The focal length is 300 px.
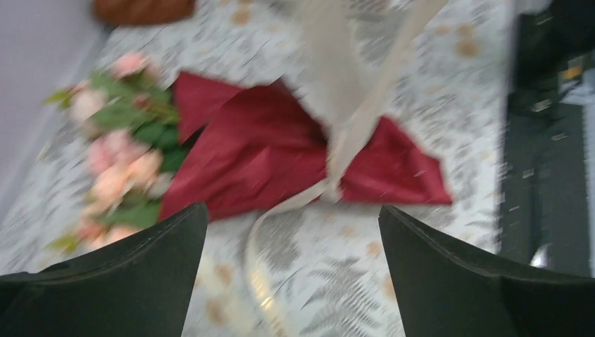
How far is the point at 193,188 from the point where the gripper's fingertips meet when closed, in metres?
0.26

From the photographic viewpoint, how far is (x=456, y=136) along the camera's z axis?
0.46m

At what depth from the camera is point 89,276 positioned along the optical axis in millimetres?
65

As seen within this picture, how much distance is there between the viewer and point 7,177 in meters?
0.47

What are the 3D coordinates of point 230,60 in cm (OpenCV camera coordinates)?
(-12.1, -19.7, 53.2)

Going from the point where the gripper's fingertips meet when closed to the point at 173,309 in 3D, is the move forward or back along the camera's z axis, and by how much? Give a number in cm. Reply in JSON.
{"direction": "back", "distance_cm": 4.0}

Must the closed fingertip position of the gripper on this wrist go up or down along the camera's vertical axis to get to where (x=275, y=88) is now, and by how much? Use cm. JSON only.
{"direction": "up", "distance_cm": 12.6}

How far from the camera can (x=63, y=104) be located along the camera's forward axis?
472 millimetres

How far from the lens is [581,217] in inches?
15.94

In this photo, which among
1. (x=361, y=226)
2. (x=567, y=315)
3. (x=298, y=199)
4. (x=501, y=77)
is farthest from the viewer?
(x=501, y=77)

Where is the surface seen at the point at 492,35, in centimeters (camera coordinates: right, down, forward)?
(33.4, -23.5, 51.5)

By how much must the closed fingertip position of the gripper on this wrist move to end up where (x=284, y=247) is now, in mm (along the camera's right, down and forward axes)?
(-18, 87, 271)

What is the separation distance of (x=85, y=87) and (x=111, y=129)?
0.249 feet

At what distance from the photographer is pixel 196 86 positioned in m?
0.45

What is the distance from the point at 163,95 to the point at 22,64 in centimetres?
22.3

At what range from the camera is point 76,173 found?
47.7 centimetres

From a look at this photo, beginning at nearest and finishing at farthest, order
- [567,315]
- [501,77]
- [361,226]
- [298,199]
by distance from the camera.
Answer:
[567,315] → [298,199] → [361,226] → [501,77]

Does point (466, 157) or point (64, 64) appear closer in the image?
point (466, 157)

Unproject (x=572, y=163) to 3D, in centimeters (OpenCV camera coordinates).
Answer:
(39.5, -1.1, 43.0)

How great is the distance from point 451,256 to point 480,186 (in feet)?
1.35

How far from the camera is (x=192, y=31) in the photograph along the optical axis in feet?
1.84

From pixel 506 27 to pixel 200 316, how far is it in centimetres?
67.3

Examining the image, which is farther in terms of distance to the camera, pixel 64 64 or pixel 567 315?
pixel 64 64

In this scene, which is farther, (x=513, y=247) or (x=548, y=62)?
(x=548, y=62)

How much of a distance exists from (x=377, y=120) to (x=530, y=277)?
35.6cm

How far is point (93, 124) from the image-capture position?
1.307 feet

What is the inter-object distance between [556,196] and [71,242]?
656mm
